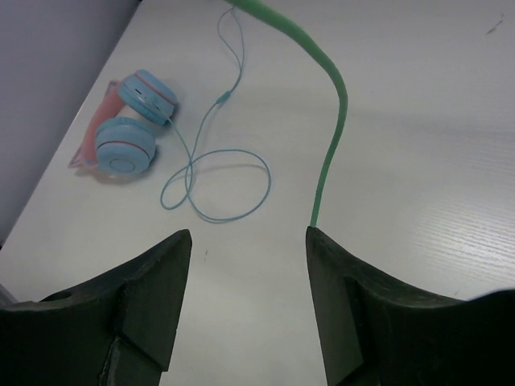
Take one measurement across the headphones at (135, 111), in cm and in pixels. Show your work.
Real size ≈ 14.7 cm
Opposite edges: (105, 172), (153, 76)
Size in pixels = √((153 - 105)² + (172 - 76)²) = 107 px
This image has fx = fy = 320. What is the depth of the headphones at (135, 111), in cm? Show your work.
Distance from the camera = focal length · real size / size in pixels = 320 · 14.7 / 107 = 44.0 cm
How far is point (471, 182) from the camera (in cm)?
27.5
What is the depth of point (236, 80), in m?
0.448
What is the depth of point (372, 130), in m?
0.334
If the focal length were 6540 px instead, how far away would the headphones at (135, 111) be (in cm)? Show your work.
Distance from the camera = focal length · real size / size in pixels = 6540 · 14.7 / 107 = 898.5 cm
